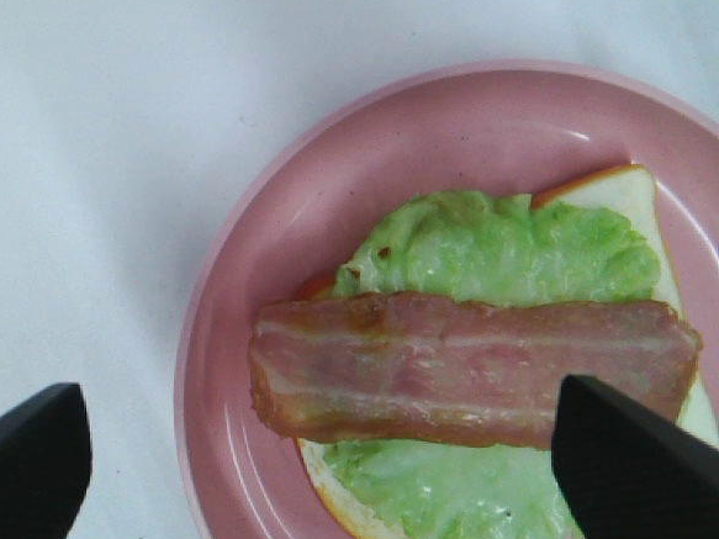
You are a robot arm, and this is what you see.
From the wrist camera view, how far is the bread slice at pixel (624, 190) from the fingertips? Tell me briefly.
roughly 128 mm
Sideways distance, fingertips to the lettuce leaf at pixel (490, 506)? Tell me briefly.
About 51 mm to the right, I think.
How far to the side of the end effector does the sandwich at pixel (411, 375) lie? Tell me briefly.
Approximately 27 mm to the right.
To aim straight at the lettuce leaf at pixel (490, 506), how far up or down in the tool frame should the gripper travel? Tell me briefly.
About 62 mm down.
So how far away from us is the sandwich in this picture? Answer in a sentence.
It's 181 mm away.
